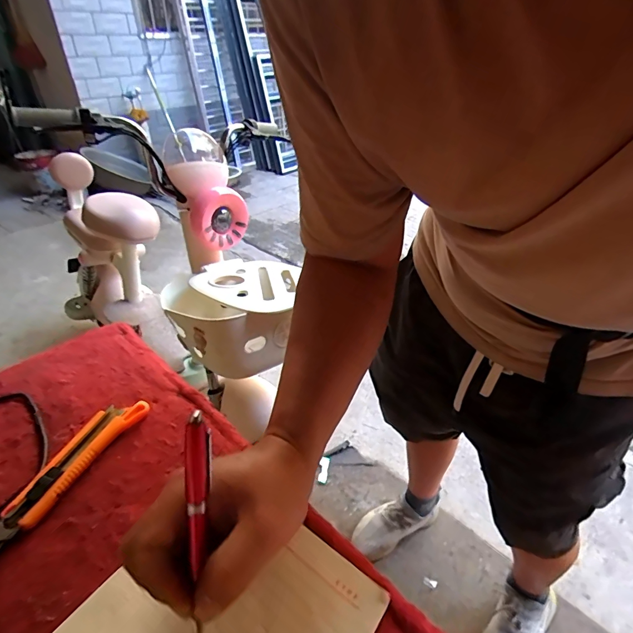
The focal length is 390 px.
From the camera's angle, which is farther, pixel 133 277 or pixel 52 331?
pixel 52 331

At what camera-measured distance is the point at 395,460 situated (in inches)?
51.13

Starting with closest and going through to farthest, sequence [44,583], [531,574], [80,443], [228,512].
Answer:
1. [228,512]
2. [44,583]
3. [80,443]
4. [531,574]

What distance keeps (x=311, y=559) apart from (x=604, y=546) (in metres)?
1.225

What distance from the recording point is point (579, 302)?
0.319 m

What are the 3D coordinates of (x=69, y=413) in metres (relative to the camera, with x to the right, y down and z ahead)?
(-0.268, 0.105, 0.419)

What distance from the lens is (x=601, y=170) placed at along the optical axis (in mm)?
206

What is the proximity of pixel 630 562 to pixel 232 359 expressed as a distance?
4.019 feet

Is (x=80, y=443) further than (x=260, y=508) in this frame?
Yes

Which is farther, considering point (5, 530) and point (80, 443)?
point (80, 443)

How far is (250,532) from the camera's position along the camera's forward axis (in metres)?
0.236

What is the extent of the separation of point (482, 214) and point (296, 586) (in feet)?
1.007

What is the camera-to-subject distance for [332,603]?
28.6 centimetres

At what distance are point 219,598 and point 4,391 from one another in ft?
1.197

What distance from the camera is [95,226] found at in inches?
51.53

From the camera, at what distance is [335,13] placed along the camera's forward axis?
21.6 centimetres

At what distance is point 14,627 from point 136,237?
120.3 centimetres

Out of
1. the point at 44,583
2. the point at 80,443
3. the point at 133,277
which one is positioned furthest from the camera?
the point at 133,277

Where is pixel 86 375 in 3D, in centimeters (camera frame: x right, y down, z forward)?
(-27.4, 7.1, 46.1)

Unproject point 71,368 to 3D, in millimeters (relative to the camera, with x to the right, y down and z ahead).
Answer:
(-295, 63, 465)

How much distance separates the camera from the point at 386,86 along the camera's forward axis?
22.7 cm

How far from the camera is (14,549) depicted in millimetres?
305

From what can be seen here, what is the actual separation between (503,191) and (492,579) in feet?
3.770
